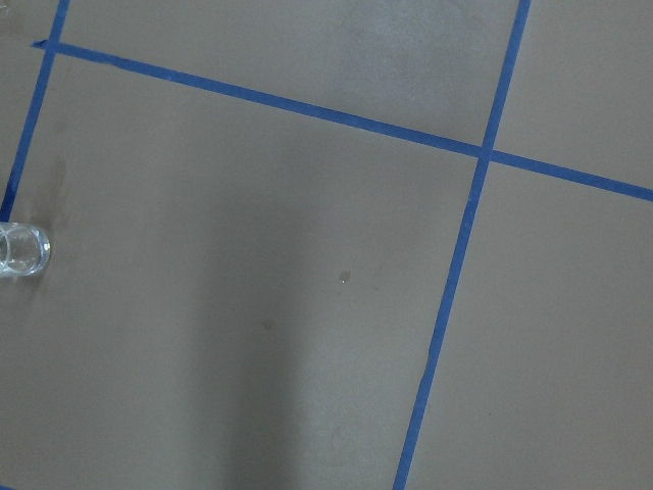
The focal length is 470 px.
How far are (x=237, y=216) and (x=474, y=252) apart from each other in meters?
0.212

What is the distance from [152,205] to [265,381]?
18.6 centimetres

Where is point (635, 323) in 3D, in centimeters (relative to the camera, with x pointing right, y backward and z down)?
(26.7, -40.9, 6.9)

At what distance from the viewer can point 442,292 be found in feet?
1.356

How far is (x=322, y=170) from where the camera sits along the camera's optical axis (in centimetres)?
41.7

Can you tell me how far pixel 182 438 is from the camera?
1.368 feet

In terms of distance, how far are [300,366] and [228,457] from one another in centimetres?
10.2

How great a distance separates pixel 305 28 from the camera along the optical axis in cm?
41.9

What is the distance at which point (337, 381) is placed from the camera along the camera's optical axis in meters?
0.415

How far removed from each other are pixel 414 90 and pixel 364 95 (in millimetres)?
44

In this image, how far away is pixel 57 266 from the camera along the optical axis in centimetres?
42.2

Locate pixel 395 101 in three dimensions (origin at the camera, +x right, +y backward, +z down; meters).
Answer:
(0.060, -0.417, -0.125)

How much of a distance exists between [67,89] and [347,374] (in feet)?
1.172

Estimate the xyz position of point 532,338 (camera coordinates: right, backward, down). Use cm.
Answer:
(17.8, -41.1, 8.3)

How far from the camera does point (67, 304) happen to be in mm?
421

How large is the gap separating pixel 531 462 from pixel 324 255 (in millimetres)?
254

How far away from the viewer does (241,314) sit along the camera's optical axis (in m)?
0.417

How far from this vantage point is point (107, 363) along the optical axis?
419mm
